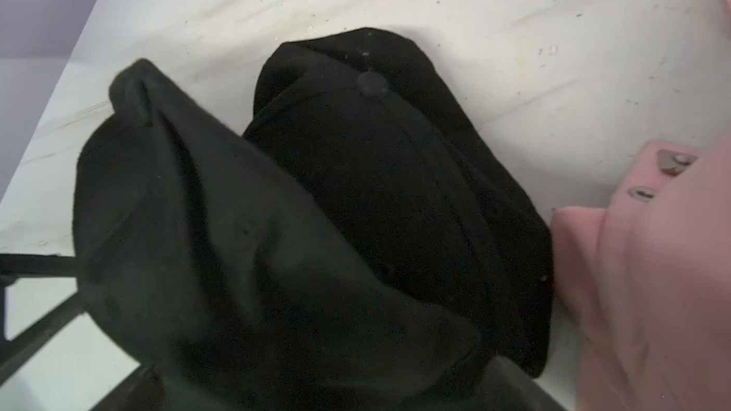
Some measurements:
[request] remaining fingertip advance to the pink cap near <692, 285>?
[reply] Looks like 15 mm.
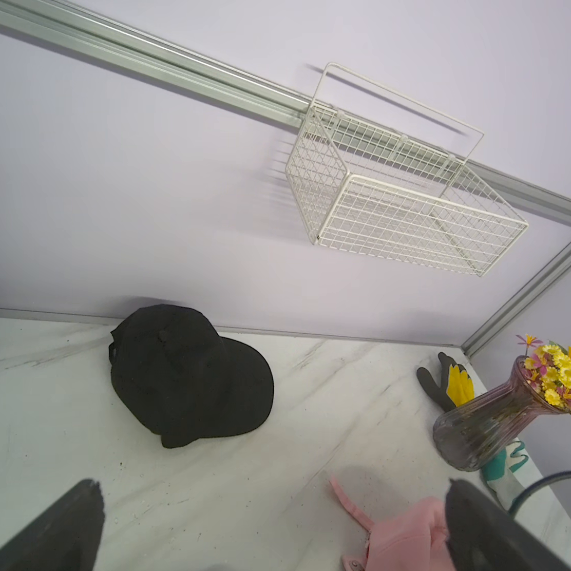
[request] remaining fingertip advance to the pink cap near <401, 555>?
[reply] Looks like 180 mm.
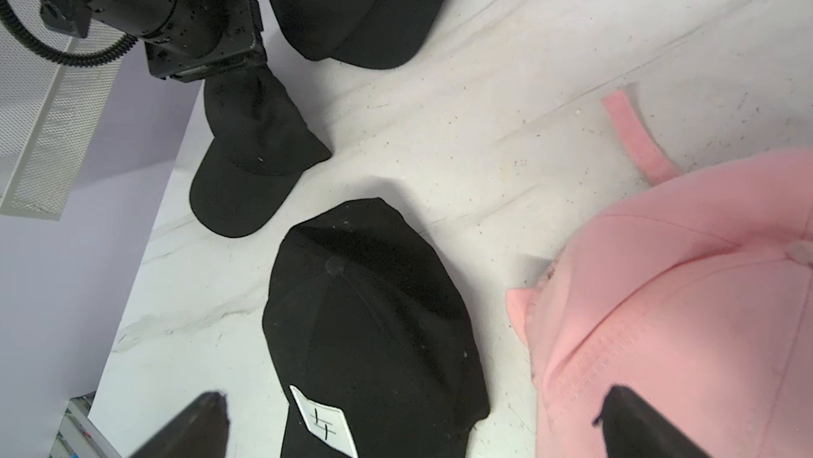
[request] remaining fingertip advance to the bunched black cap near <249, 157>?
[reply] Looks like 326 mm.
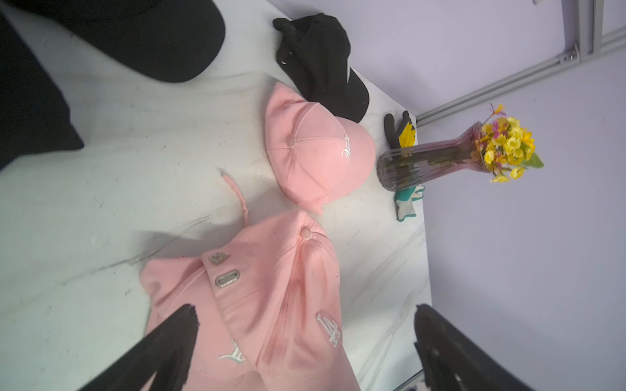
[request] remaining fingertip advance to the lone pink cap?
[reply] Looks like 272 mm.
